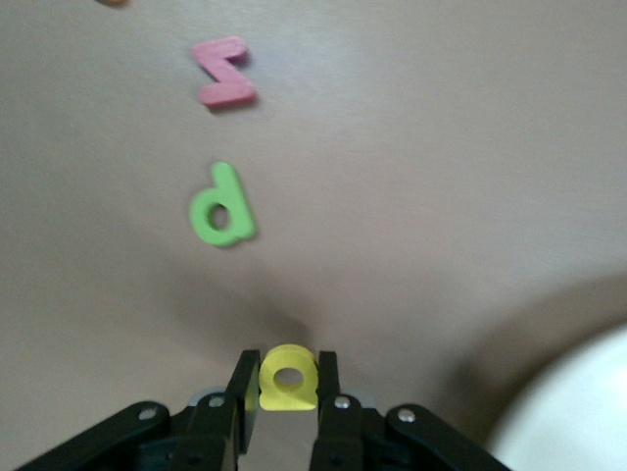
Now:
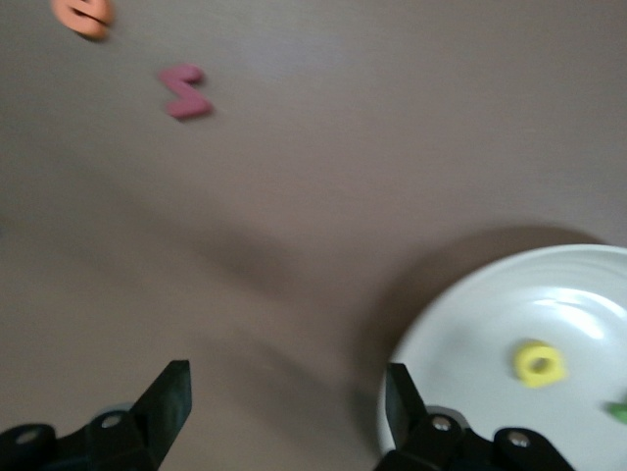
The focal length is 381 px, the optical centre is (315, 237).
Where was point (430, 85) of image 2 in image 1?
[543, 79]
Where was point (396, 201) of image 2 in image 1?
[489, 228]
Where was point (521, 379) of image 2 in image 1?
out of view
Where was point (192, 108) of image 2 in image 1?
[232, 94]
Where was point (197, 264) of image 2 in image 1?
[222, 298]
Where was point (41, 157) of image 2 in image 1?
[31, 151]
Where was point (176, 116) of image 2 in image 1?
[211, 104]
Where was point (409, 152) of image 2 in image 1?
[511, 165]
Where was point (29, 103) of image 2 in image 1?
[22, 81]
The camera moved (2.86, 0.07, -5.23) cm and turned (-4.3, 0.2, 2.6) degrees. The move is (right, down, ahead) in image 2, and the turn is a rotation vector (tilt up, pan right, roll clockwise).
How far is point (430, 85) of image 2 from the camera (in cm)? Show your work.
In image 1: (543, 79)
Lens distortion: small
With the camera's turn undone = (543, 79) rotated by (4.3, -0.2, -2.6) degrees = (541, 34)
Disparity in x = 541 − 430 = 111 px
Pixels from centre = 541 − 315 = 226 px
Depth = (focal length × move right − pixels from centre × move ahead) ÷ disparity = (381 × 2.86 − 226 × (-5.23)) ÷ 111 = (1089.66 − (-1181.98)) ÷ 111 = 2271.64 ÷ 111 = 20.5 cm
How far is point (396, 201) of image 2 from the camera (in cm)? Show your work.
In image 1: (489, 228)
Lens distortion: small
With the camera's turn undone = (489, 228) rotated by (4.3, -0.2, -2.6) degrees = (487, 191)
Disparity in x = 487 − 396 = 91 px
Pixels from centre = 487 − 315 = 172 px
Depth = (focal length × move right − pixels from centre × move ahead) ÷ disparity = (381 × 2.86 − 172 × (-5.23)) ÷ 91 = (1089.66 − (-899.56)) ÷ 91 = 1989.22 ÷ 91 = 21.9 cm
